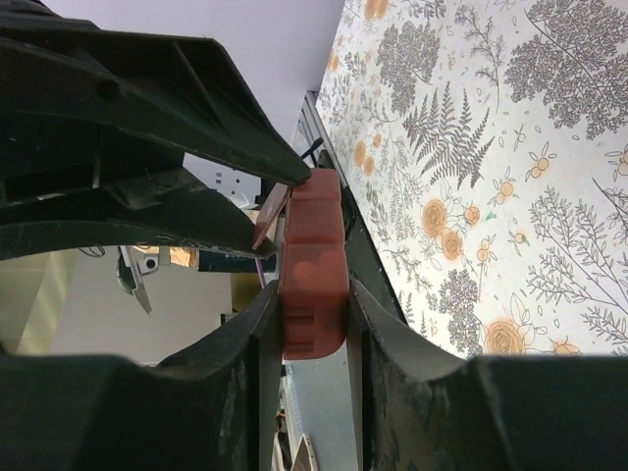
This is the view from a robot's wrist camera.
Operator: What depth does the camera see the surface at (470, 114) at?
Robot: About 36.0 cm from the camera.
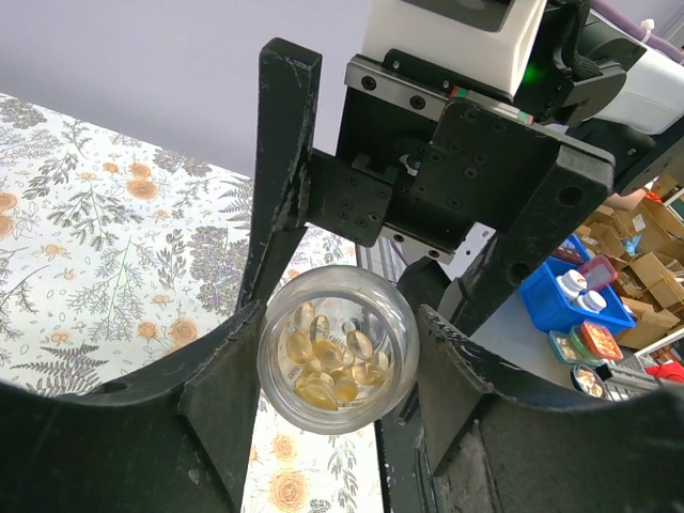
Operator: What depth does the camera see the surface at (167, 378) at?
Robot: About 8.0 cm from the camera.
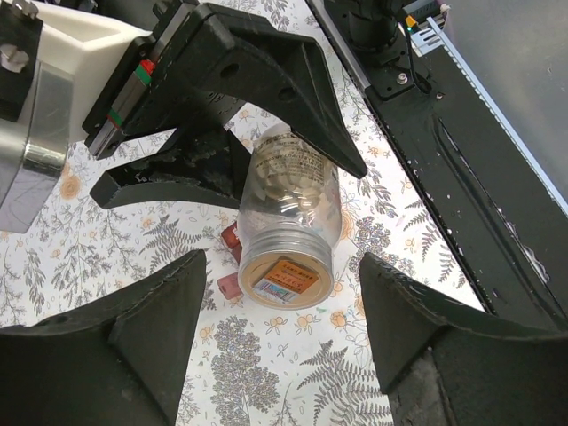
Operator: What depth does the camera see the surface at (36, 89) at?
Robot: About 9.0 cm from the camera.
